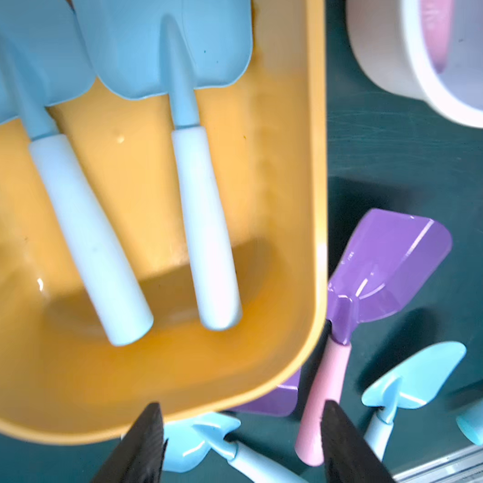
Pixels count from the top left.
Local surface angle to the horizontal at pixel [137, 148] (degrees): 1
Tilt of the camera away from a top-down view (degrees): 31
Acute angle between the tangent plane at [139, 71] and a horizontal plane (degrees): 1
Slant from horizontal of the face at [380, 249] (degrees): 13
